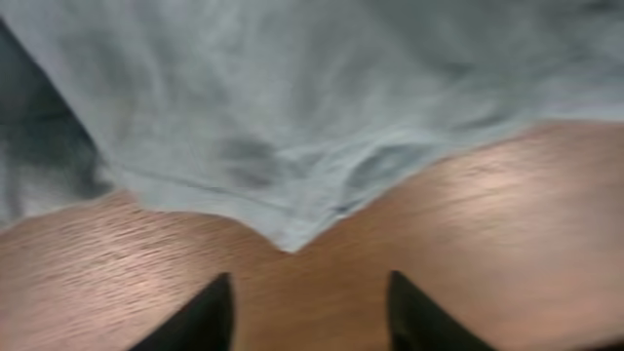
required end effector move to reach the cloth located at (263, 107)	left by 2 cm, then up by 4 cm, then forward by 5 cm
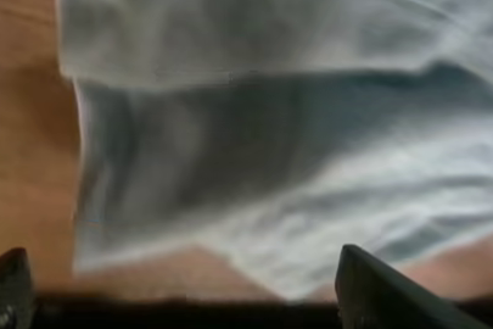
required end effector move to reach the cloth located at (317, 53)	right by 3 cm, then up by 5 cm, then forward by 2 cm
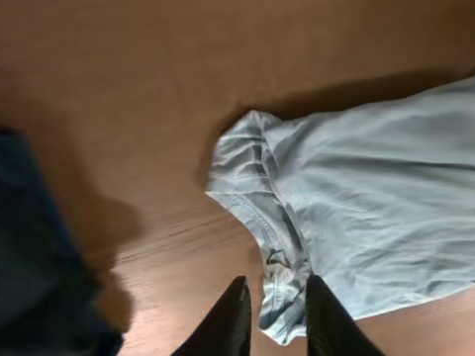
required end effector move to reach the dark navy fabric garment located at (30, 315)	left by 18 cm, then down by 12 cm, then forward by 9 cm
